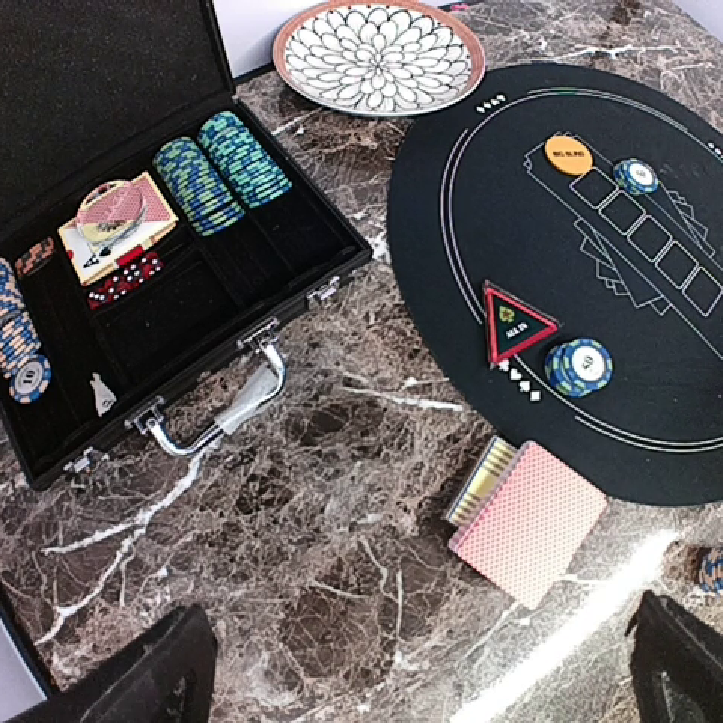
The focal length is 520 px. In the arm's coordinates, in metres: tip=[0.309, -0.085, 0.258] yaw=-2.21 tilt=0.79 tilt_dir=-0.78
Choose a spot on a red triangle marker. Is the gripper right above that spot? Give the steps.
Red triangle marker: at (517, 324)
Going straight down, the gripper lands at: (369, 577)
Offset right in the picture ≈ 0.109 m
Offset up in the picture ≈ 0.181 m
Picture right, in the arm's axes = (cos(yaw), sin(yaw)) = (cos(-2.21), sin(-2.21)) = (-0.597, -0.803)
Picture up, in the arm's axes = (-sin(yaw), cos(yaw)) = (0.803, -0.597)
Move = offset right × picture right + offset up × picture up = 0.109 × (-0.597, -0.803) + 0.181 × (0.803, -0.597) = (0.080, -0.196) m
Goal = tip + move = (0.309, -0.085) + (0.080, -0.196) = (0.389, -0.281) m
Length of the move = √(0.080² + (-0.196)²) = 0.212 m
Lined up (within 0.02 m)? 0.212 ≥ 0.02, so no
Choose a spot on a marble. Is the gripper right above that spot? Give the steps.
Marble: at (302, 530)
Going straight down, the gripper lands at: (369, 577)
Offset right in the picture ≈ -0.045 m
Offset up in the picture ≈ 0.030 m
Picture right, in the arm's axes = (cos(yaw), sin(yaw)) = (cos(-2.21), sin(-2.21)) = (-0.597, -0.803)
Picture up, in the arm's axes = (-sin(yaw), cos(yaw)) = (0.803, -0.597)
Move = offset right × picture right + offset up × picture up = -0.045 × (-0.597, -0.803) + 0.030 × (0.803, -0.597) = (0.051, 0.018) m
Goal = tip + move = (0.309, -0.085) + (0.051, 0.018) = (0.360, -0.067) m
Length of the move = √(0.051² + 0.018²) = 0.054 m
Lined up (within 0.02 m)? 0.054 ≥ 0.02, so no
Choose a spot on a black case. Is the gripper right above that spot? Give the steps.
Black case: at (65, 91)
Going straight down, the gripper lands at: (369, 577)
Offset right in the picture ≈ -0.250 m
Offset up in the picture ≈ 0.319 m
Picture right, in the arm's axes = (cos(yaw), sin(yaw)) = (cos(-2.21), sin(-2.21)) = (-0.597, -0.803)
Picture up, in the arm's axes = (-sin(yaw), cos(yaw)) = (0.803, -0.597)
Move = offset right × picture right + offset up × picture up = -0.250 × (-0.597, -0.803) + 0.319 × (0.803, -0.597) = (0.405, 0.010) m
Goal = tip + move = (0.309, -0.085) + (0.405, 0.010) = (0.714, -0.075) m
Length of the move = √(0.405² + 0.010²) = 0.405 m
Lined up (within 0.02 m)? 0.405 ≥ 0.02, so no
